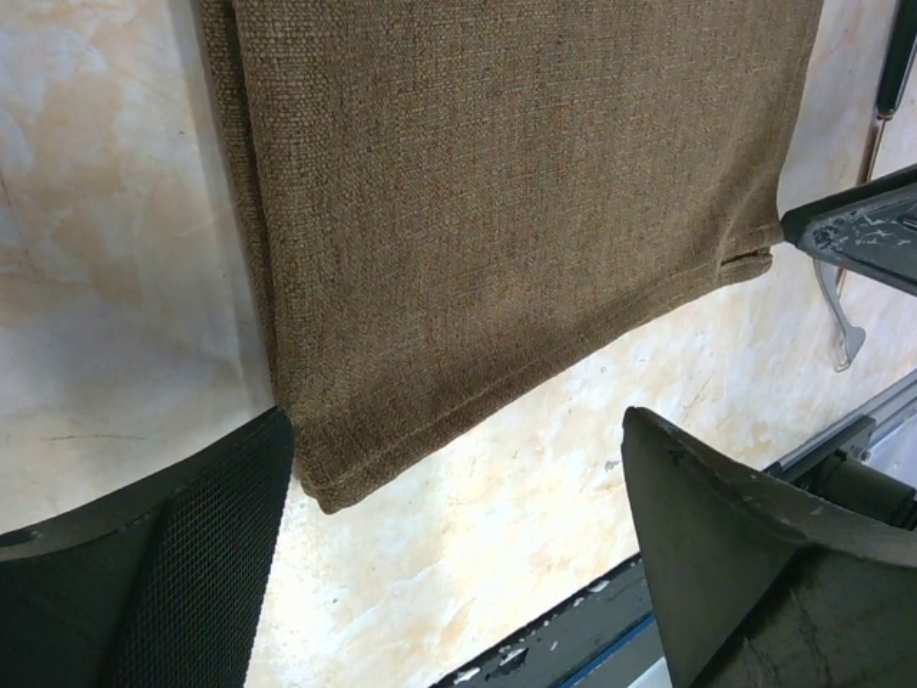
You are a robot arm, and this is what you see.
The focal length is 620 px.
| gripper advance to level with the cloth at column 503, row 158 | 7 centimetres. |
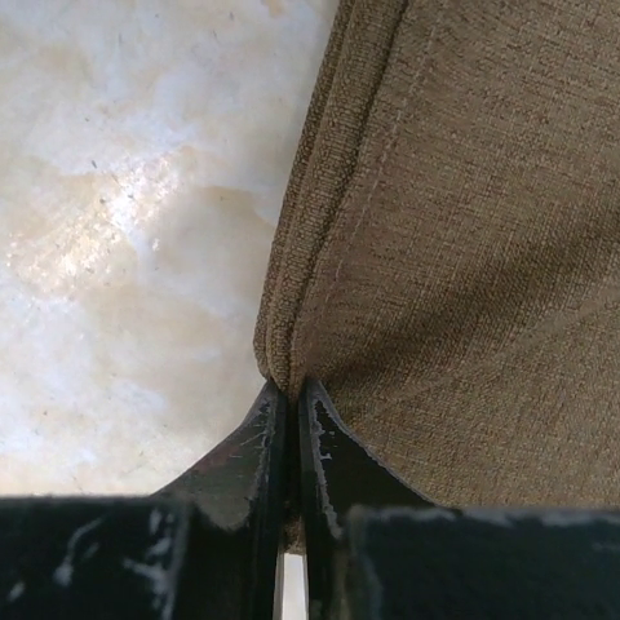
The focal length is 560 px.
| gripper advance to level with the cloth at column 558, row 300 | 2 centimetres. |
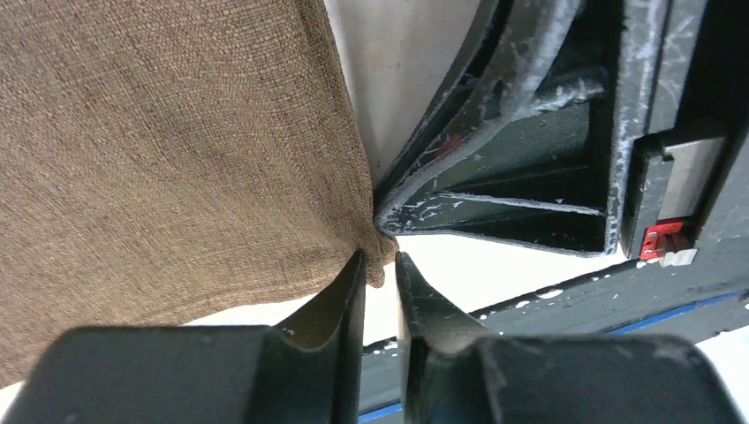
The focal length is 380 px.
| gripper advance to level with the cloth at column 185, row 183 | 1 centimetre. |
